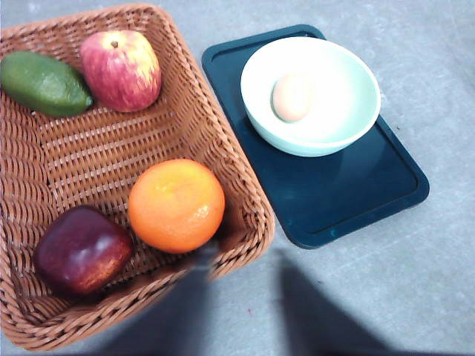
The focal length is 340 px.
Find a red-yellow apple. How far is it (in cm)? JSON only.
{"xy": [121, 68], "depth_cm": 29.8}
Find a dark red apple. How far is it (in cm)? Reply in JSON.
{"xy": [80, 251], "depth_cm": 23.2}
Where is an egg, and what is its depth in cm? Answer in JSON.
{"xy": [292, 97], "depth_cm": 37.9}
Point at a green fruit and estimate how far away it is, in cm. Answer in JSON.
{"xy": [42, 83], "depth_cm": 30.3}
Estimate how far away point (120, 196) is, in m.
0.313
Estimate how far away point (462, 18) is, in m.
0.493
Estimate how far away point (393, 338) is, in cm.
28.6
